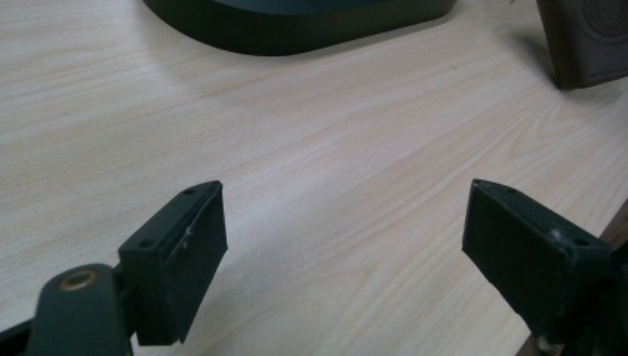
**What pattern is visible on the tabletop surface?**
Light wood grain

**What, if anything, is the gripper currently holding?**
The gripper is not holding anything.

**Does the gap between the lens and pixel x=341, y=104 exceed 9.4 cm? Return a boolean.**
true

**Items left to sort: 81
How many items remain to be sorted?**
81 items

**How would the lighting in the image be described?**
Dim and soft

